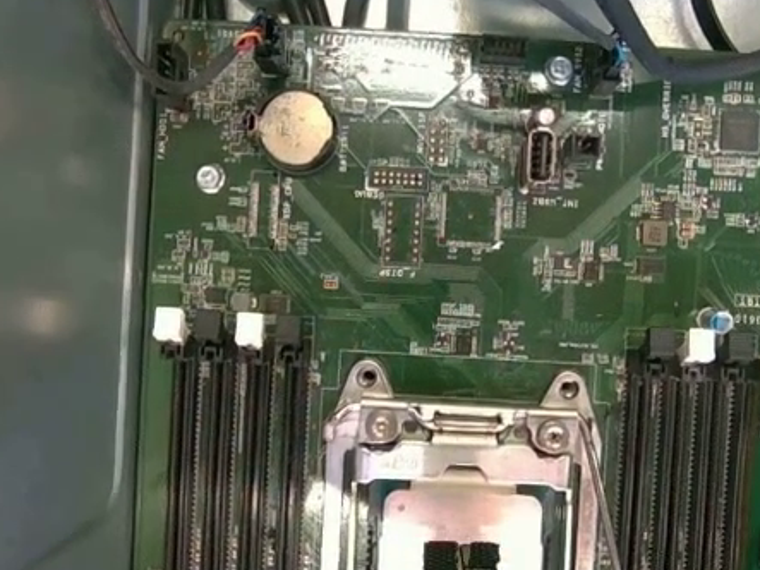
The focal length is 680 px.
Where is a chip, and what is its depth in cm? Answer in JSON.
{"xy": [740, 124], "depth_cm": 18.9}
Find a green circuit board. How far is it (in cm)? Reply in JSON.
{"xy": [422, 256], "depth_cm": 18.8}
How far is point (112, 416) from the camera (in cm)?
17.7
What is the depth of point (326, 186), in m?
0.188
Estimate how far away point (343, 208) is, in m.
0.188
